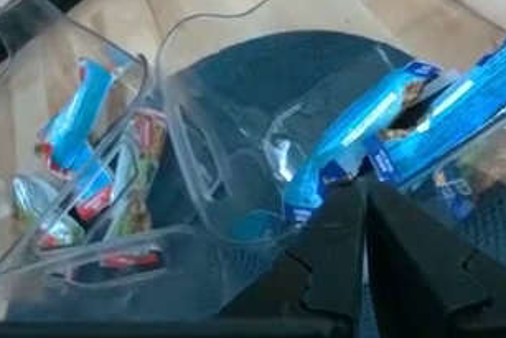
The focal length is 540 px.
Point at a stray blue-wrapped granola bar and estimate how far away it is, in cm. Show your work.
Position in the image: (407, 149)
Endpoints: (450, 86), (480, 126)
Apparent span = √((480 - 450)² + (126 - 86)²) = 50 px
Real span ≈ 2.8 cm
Depth = focal length × real span / apparent span = 540 × 2.8 / 50 = 30.2 cm
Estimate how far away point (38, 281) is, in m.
0.288
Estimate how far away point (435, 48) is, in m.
0.373
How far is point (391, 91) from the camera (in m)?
0.332
